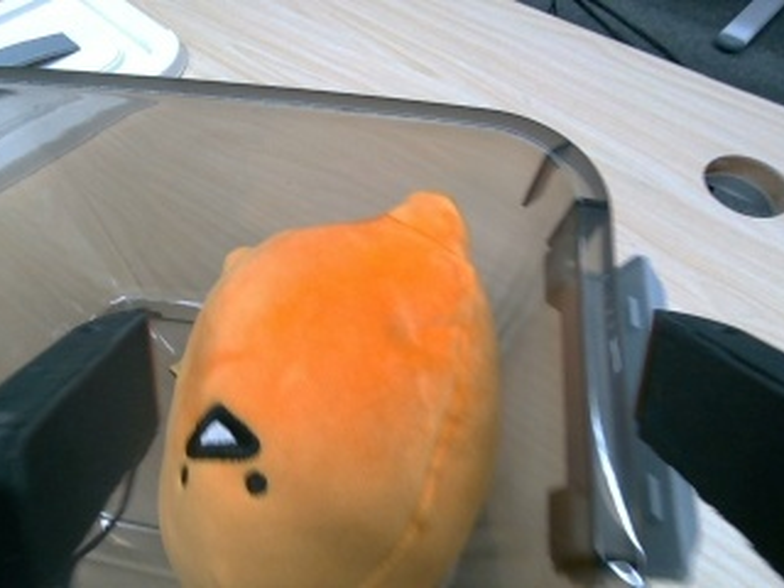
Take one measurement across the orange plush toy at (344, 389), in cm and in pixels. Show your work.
Physical size ~ 9.7 cm
Endpoints: (175, 389), (498, 389)
Size in the image = 498 - 175 = 323 px
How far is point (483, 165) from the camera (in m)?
0.18
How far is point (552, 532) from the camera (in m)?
0.13
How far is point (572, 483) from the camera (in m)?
0.12
